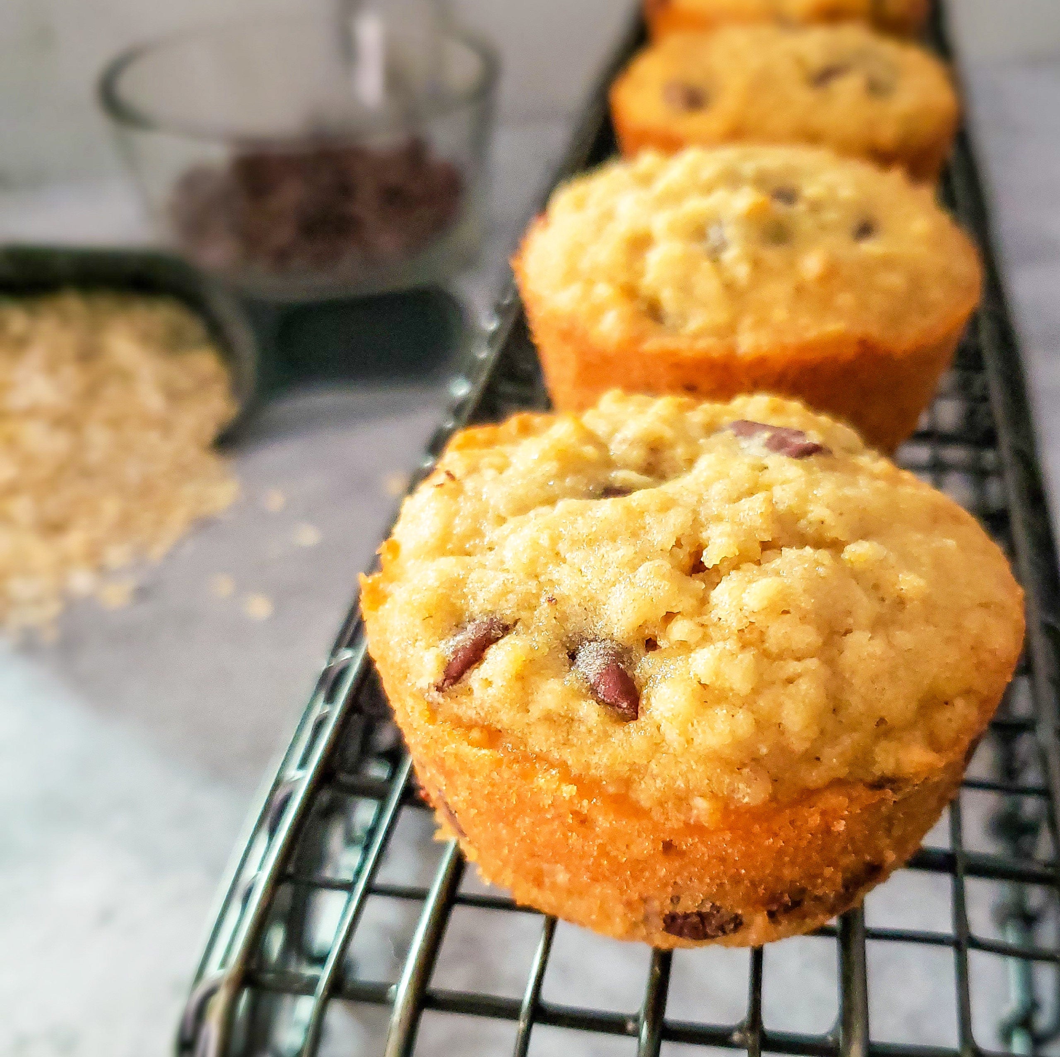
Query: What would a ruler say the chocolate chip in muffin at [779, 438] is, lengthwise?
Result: 12 mm.
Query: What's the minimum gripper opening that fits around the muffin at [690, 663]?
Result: Maybe 67 mm.
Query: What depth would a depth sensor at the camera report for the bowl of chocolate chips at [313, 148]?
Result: It's 357 mm away.
